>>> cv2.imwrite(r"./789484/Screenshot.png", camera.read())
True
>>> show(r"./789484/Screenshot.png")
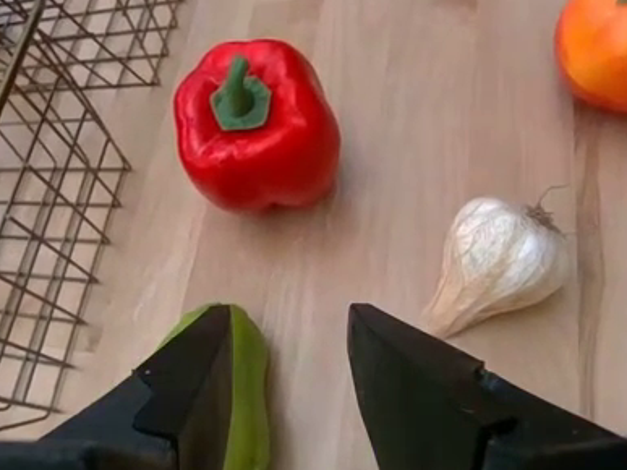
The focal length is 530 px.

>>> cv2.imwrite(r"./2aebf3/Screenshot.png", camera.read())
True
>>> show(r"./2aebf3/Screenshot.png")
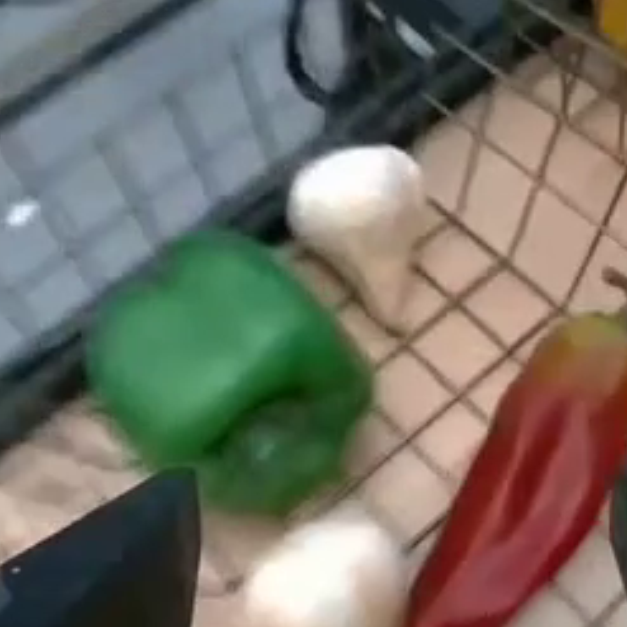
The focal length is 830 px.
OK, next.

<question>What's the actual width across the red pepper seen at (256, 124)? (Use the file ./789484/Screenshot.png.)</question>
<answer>It measures about 7.1 centimeters.</answer>
